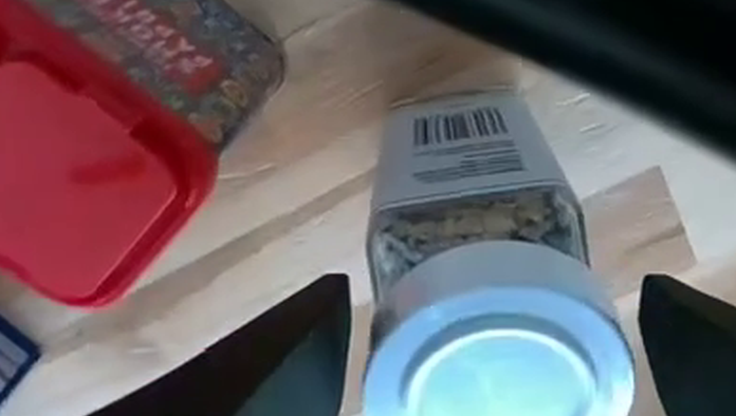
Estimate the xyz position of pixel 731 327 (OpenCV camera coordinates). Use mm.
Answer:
(48, 16, 76)

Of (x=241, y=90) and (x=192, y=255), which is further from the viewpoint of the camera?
(x=192, y=255)

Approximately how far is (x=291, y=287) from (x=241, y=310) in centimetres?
2.0

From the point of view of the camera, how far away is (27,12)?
10.6 centimetres

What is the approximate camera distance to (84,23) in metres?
0.116

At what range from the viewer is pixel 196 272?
0.709ft

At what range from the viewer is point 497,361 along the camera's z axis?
0.088 meters

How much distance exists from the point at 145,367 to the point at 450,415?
0.173m

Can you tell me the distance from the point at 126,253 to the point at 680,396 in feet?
0.312

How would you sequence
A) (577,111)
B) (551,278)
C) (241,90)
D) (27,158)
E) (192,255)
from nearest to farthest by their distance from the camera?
1. (551,278)
2. (27,158)
3. (241,90)
4. (577,111)
5. (192,255)

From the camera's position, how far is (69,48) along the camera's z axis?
0.107 meters

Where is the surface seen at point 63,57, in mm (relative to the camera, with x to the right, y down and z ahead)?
(-49, -24, 105)

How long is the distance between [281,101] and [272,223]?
0.041 meters

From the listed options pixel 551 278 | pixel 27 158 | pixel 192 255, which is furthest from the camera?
pixel 192 255

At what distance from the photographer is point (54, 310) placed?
227 millimetres

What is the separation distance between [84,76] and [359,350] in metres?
0.148

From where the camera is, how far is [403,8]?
0.565ft

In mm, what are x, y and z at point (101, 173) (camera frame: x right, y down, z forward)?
(-44, -6, 109)

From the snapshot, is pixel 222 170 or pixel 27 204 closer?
pixel 27 204

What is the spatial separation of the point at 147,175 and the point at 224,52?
5.4 centimetres

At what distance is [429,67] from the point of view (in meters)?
0.180

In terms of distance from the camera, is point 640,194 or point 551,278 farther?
point 640,194

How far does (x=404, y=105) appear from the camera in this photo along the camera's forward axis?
0.184m
